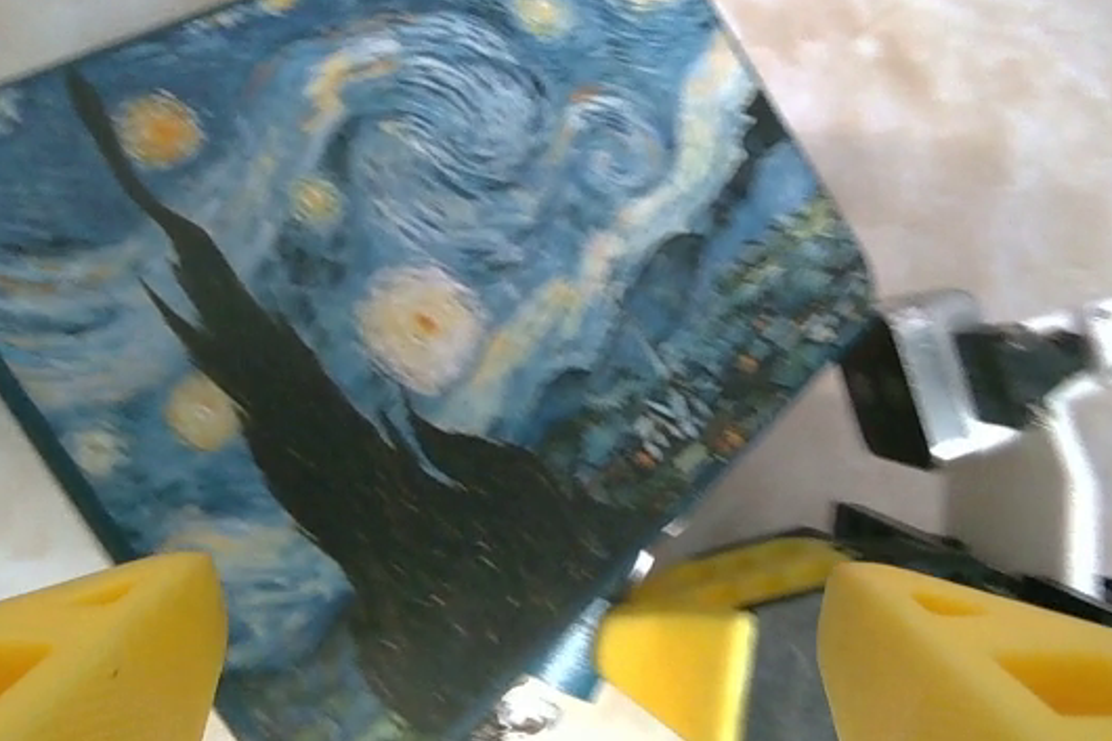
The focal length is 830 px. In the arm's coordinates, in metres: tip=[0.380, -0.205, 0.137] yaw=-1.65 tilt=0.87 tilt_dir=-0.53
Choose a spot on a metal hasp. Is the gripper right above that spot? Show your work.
Metal hasp: at (966, 397)
Where the gripper would land: (385, 585)
Error right in the image ≈ 0.137 m
Error up in the image ≈ 0.041 m
Image right, in the arm's axes = (cos(yaw), sin(yaw)) = (cos(-1.65), sin(-1.65)) = (-0.079, -0.997)
Image up, in the arm's axes = (-sin(yaw), cos(yaw)) = (0.997, -0.079)
Move = error right * image right + error up * image up = 0.137 * (-0.079, -0.997) + 0.041 * (0.997, -0.079) = (0.030, -0.140) m
Target = tip + move = (0.380, -0.205) + (0.030, -0.140) = (0.410, -0.345) m
Length of the move = sqrt(0.030^2 + (-0.140)^2) = 0.143 m
Lined up (within 0.02 m)? 0.143 >= 0.02, so no
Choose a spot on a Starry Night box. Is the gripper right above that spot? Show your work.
Starry Night box: at (385, 282)
Where the gripper would land: (385, 585)
Error right in the image ≈ -0.003 m
Error up in the image ≈ 0.051 m
Image right, in the arm's axes = (cos(yaw), sin(yaw)) = (cos(-1.65), sin(-1.65)) = (-0.079, -0.997)
Image up, in the arm's axes = (-sin(yaw), cos(yaw)) = (0.997, -0.079)
Move = error right * image right + error up * image up = -0.003 * (-0.079, -0.997) + 0.051 * (0.997, -0.079) = (0.051, -0.001) m
Target = tip + move = (0.380, -0.205) + (0.051, -0.001) = (0.431, -0.206) m
Length of the move = sqrt(0.051^2 + (-0.001)^2) = 0.051 m
Lined up (within 0.02 m)? 0.051 >= 0.02, so no
